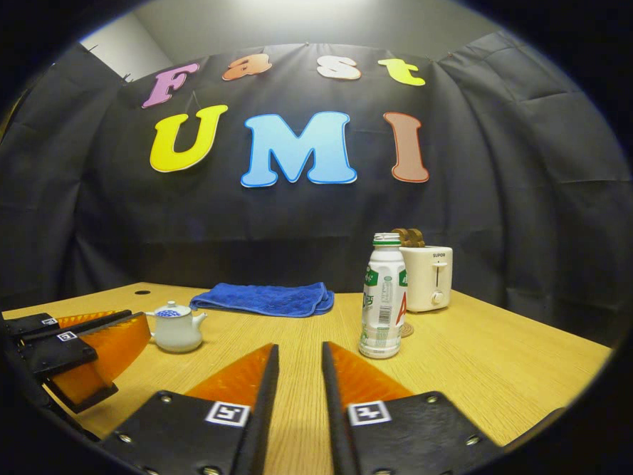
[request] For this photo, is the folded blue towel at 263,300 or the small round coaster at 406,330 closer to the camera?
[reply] small round coaster
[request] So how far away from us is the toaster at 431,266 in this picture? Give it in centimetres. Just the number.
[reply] 46
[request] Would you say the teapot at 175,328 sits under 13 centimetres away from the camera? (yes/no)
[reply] No.
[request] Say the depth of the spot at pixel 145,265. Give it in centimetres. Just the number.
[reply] 66
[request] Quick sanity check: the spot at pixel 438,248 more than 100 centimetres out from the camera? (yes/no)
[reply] No.
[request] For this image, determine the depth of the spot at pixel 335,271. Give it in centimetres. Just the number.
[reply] 70
